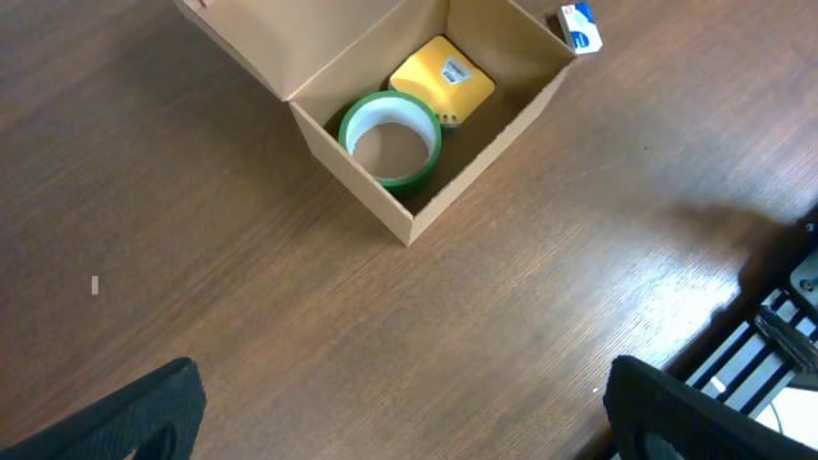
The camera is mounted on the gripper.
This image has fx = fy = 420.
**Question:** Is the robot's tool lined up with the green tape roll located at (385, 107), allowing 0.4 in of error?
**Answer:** No.

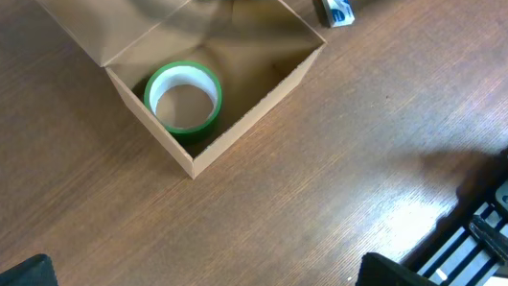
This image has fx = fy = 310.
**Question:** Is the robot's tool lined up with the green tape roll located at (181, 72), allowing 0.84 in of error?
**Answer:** No.

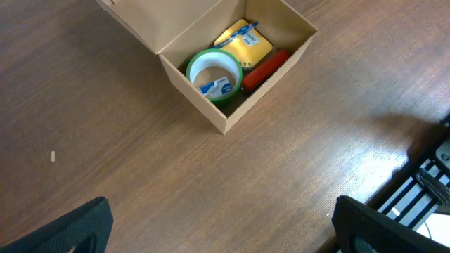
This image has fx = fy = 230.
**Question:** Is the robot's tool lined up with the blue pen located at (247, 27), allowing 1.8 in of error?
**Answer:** No.

